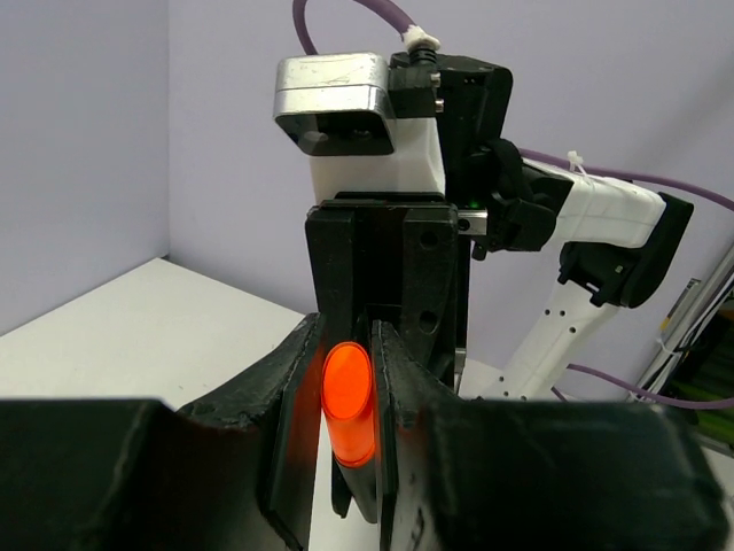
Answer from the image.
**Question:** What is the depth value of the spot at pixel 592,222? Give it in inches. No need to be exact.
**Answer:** 15 inches

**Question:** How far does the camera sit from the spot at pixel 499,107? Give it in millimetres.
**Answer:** 248 millimetres

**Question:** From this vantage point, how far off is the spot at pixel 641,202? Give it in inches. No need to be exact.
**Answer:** 16 inches

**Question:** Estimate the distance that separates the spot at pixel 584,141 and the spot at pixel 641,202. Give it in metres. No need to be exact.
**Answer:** 0.30 metres

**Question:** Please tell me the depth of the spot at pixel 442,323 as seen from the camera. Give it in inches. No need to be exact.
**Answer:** 8 inches

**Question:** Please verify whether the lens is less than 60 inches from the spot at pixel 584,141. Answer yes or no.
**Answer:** Yes

